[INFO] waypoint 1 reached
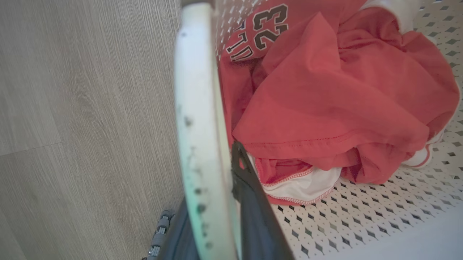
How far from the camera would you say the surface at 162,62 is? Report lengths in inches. 14.9 inches.
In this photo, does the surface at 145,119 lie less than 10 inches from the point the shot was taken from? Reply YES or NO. NO.
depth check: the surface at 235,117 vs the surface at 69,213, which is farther The surface at 69,213.
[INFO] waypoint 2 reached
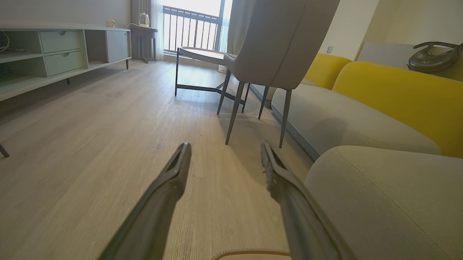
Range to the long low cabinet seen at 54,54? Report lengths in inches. 48.7 inches.
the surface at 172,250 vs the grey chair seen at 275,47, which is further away The grey chair seen at 275,47.
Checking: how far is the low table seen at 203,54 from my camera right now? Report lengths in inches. 61.0 inches.
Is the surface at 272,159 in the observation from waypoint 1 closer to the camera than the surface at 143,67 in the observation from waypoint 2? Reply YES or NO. YES.
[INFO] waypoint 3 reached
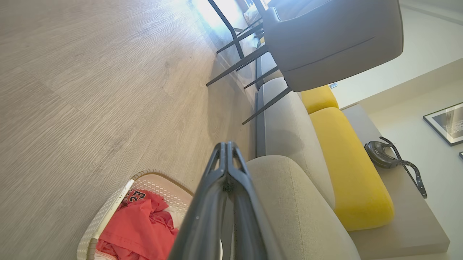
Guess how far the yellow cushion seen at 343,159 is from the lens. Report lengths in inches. 58.2 inches.
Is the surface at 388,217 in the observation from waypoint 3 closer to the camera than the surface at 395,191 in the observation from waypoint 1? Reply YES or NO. NO.
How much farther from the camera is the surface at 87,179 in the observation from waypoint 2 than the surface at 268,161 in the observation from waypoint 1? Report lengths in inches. 22.3 inches.
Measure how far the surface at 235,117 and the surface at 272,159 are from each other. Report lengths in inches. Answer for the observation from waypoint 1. 2.0 inches.
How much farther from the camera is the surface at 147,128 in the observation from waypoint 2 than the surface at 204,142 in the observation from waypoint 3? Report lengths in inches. 13.3 inches.
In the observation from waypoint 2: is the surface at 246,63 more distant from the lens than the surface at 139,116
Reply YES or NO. NO.
